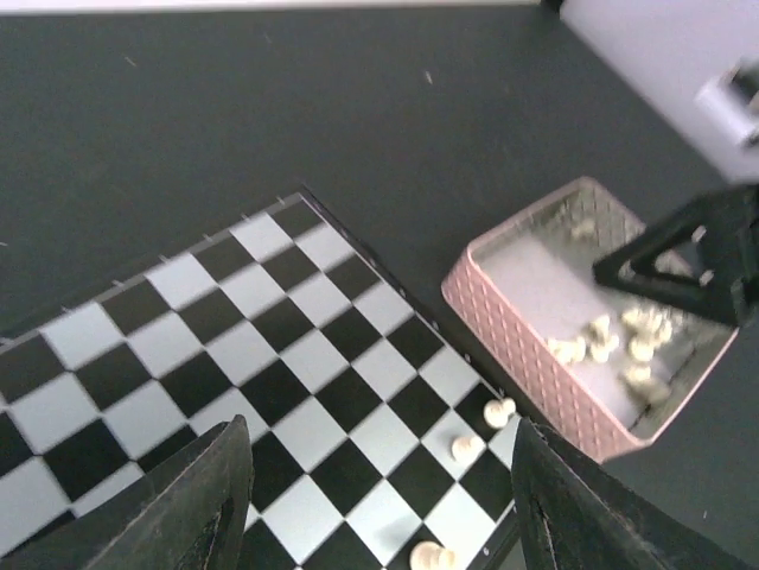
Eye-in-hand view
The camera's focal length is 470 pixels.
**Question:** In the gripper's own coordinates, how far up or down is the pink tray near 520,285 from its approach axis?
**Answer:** You'd move 9.2 centimeters down.

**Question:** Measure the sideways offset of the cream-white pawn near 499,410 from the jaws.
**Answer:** About 7.3 centimeters right, I think.

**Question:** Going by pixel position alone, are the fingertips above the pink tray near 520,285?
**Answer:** No.

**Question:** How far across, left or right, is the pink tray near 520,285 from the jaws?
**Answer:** Best guess: 11.0 centimeters right.

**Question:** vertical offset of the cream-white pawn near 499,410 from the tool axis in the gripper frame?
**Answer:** The gripper should go 12.6 centimeters down.

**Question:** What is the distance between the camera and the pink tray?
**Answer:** Close to 38.3 centimeters.

